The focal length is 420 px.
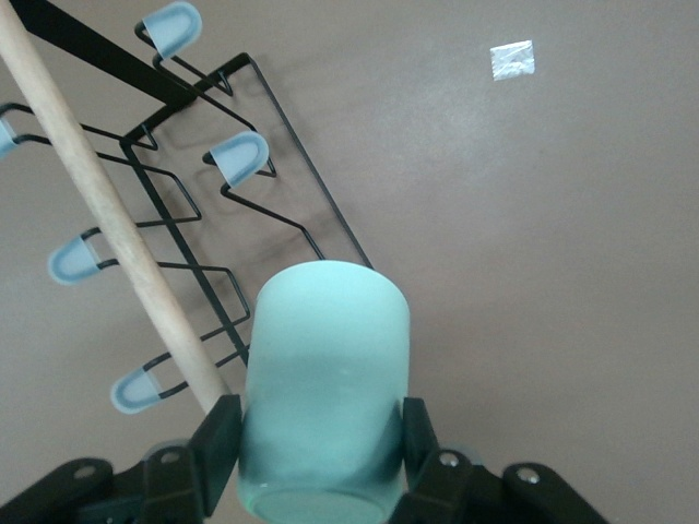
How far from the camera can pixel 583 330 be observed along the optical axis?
12.59 inches

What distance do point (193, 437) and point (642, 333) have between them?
12.77 inches

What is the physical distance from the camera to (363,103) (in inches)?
12.92

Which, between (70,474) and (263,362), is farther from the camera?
(263,362)

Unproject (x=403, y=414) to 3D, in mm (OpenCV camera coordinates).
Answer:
(17, 51, 142)

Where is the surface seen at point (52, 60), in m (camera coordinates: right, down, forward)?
(-0.258, -0.175, 0.361)

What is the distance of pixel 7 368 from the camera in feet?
1.300

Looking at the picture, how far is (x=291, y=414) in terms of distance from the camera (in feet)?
0.435

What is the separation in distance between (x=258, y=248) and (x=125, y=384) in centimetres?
15.3

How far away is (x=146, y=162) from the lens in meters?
0.358

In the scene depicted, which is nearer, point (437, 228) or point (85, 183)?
point (85, 183)

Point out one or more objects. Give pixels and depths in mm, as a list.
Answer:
- mint cup (326, 383): 136 mm

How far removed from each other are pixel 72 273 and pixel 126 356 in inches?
7.88

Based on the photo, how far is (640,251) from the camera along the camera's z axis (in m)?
0.309

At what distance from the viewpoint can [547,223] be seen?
1.039 feet

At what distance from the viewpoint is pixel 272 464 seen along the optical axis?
0.127 m

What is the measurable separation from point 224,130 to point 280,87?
0.057 metres

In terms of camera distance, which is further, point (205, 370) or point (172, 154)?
point (172, 154)
